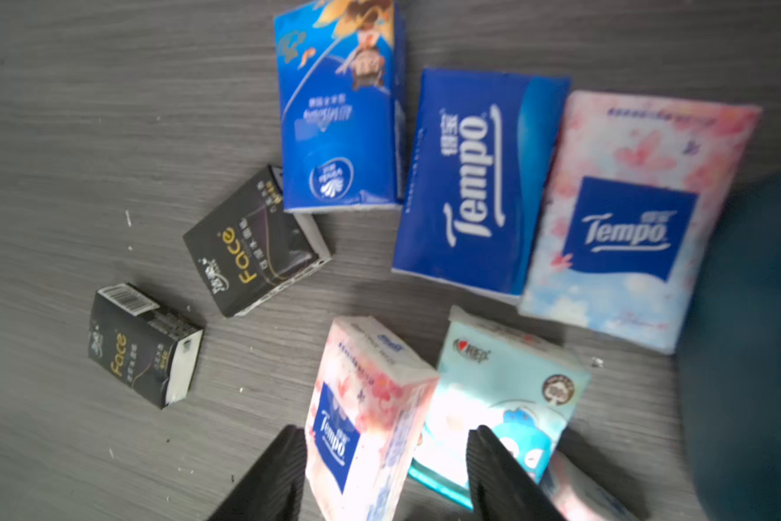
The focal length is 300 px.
If this photo were converted to a disparity image with closer points shown lighter, which would be darker, the black pack @ (142, 339) or the teal pack @ (514, 382)?
Answer: The black pack
Sweeping the teal pack @ (514, 382) closer to the pink flowered pocket tissue pack @ (648, 160): fingers go on which side of the teal pack @ (514, 382), right or left, in the camera view?
Answer: Left
Which way could the pink flowered pocket tissue pack @ (648, 160) slide in the image and risk hitting the black pack @ (142, 339), right or left?
Answer: Left
Reading the picture downward from its upper edge, which comes last, the pink flowered pocket tissue pack @ (648, 160) or the teal pack @ (514, 382)?
Answer: The teal pack
If this photo were printed on thin paper, held up to a light and viewed from the back, on which side would the black pack @ (142, 339) be: right or left?
Answer: Right
Where should a robot be, left or right of the teal pack @ (514, 382), to pull it away from the side edge of the picture it's nearest?
Answer: Left
